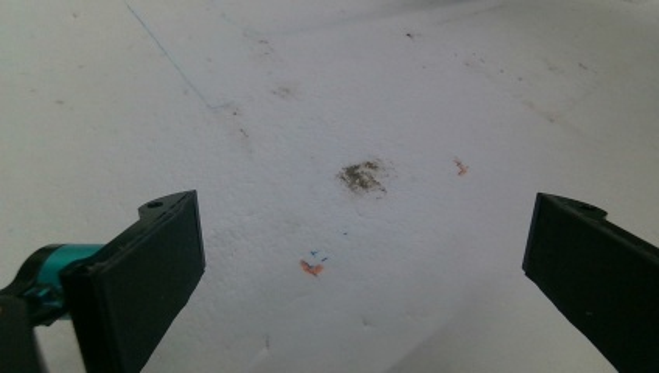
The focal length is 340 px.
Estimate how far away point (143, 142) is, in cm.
15.7
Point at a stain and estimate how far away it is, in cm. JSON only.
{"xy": [358, 174], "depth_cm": 16.3}
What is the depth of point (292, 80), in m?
0.204
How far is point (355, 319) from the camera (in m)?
0.120
